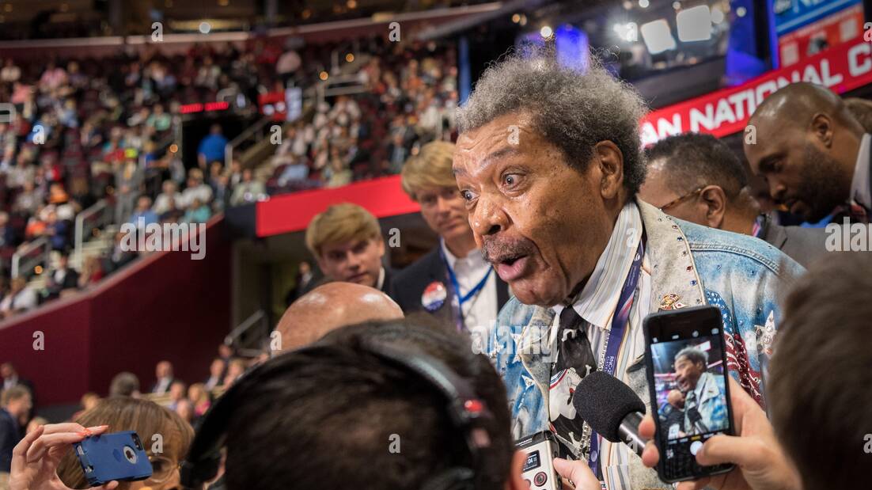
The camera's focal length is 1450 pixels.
[request] Could you tell me the width of the black microphone at (610, 409)?
[reply] About 0.05 meters
